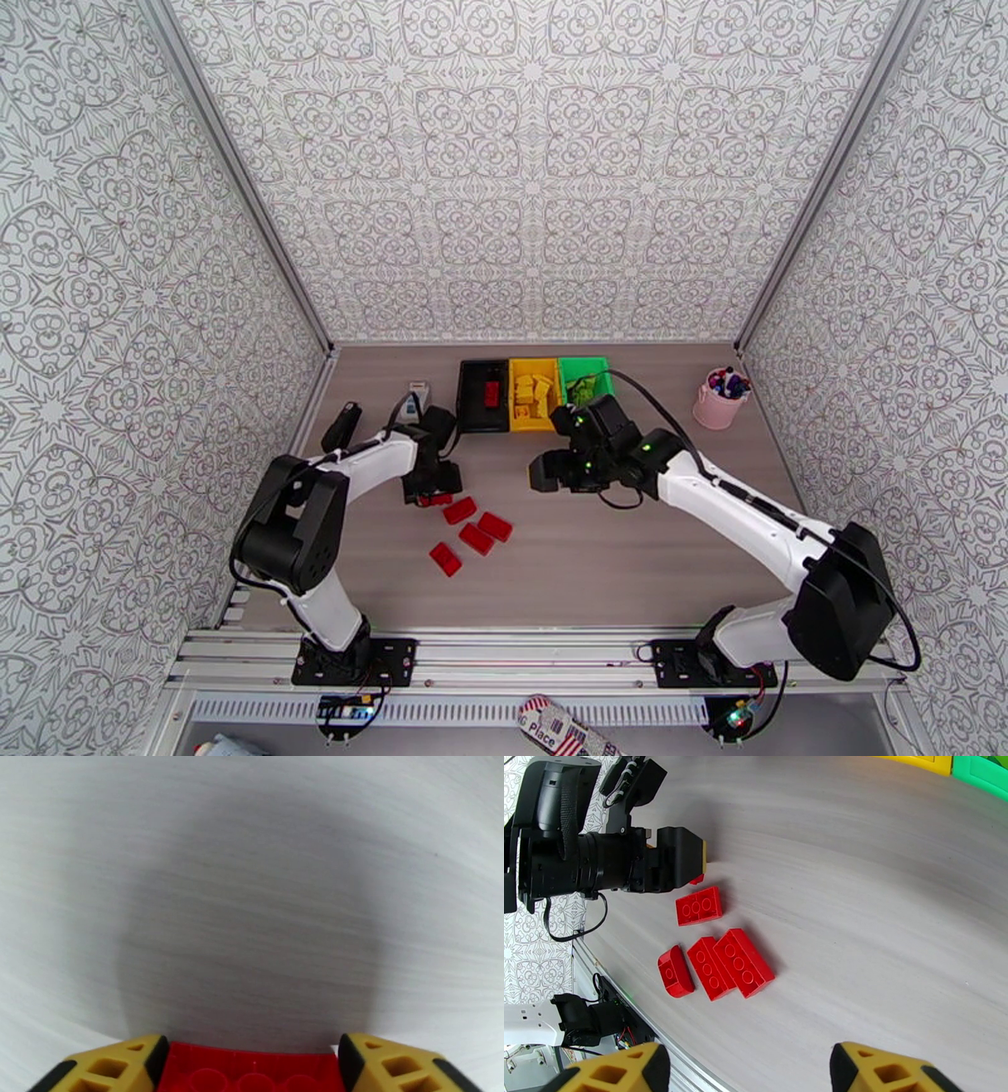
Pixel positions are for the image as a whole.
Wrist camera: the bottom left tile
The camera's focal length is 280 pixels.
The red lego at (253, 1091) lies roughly 0.8 inches from the fingertips.
